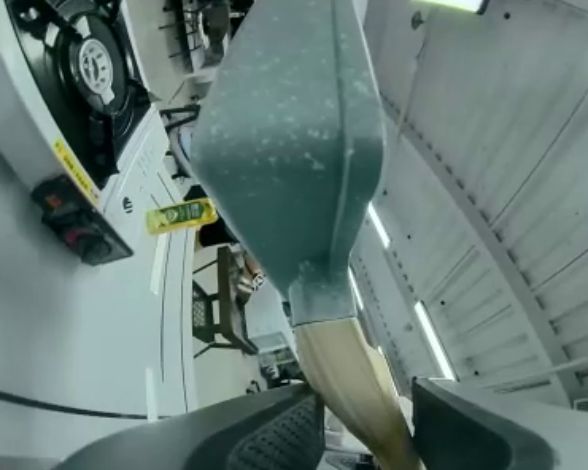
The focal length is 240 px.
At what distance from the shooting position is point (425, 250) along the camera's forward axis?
2993 millimetres

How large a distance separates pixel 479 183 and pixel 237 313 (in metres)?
2.44

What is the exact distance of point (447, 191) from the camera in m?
2.16

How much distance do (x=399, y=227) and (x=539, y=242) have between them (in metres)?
2.38

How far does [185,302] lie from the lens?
61.0cm

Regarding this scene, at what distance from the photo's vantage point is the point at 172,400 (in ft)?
1.33

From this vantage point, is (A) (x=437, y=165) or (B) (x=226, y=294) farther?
(A) (x=437, y=165)

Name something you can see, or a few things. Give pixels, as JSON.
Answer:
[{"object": "pan", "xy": [286, 126]}]

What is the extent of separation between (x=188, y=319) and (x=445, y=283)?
2.97 m

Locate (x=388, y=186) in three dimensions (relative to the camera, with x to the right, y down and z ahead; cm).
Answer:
(153.4, -84.6, 377.9)

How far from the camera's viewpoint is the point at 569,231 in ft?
3.24

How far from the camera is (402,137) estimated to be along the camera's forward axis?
2.89 meters

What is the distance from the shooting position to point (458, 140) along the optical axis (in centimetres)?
210.6

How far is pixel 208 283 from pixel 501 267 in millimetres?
2994

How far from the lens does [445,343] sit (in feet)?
8.68

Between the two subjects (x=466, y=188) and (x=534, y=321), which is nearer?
(x=534, y=321)

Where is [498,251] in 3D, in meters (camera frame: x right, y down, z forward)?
(1.800, 0.106, 1.635)

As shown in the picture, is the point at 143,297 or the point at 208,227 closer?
the point at 143,297
